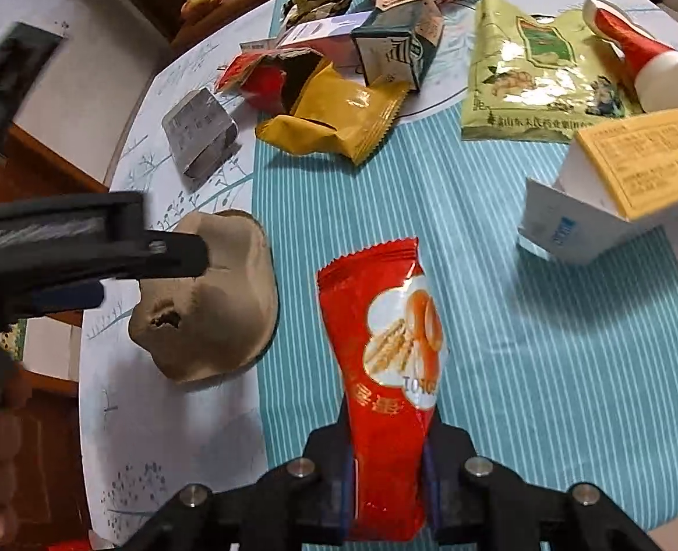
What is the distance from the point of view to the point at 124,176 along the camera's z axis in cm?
39.8

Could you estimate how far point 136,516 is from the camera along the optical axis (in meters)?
0.209

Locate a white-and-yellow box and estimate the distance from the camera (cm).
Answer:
(643,184), 9.3 cm

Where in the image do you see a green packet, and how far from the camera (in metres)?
[538, 73], 0.179 metres

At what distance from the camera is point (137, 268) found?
5.18 inches

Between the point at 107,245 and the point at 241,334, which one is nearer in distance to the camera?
the point at 107,245

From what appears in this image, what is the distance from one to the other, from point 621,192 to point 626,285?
0.063m

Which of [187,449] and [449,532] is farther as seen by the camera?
[187,449]

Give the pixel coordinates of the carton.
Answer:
(223, 306)

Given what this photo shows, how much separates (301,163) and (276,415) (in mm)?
169

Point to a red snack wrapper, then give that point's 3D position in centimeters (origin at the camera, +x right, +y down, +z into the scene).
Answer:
[392,347], at (1.6, 2.1, 10.4)

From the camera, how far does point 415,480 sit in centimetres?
9.0

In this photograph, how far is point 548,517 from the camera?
0.189ft

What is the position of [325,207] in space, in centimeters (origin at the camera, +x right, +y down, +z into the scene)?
(-0.9, -4.3, 22.4)

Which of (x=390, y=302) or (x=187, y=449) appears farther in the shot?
(x=187, y=449)

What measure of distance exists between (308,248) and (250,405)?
0.330 ft

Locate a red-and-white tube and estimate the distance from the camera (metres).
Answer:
(643,56), 0.120 metres

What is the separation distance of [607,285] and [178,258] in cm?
20.2

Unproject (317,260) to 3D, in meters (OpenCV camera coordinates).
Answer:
(-0.013, -0.009, 0.211)

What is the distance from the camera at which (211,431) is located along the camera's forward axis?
203 mm

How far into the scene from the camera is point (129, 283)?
29.9 cm

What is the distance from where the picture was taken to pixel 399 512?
88 mm
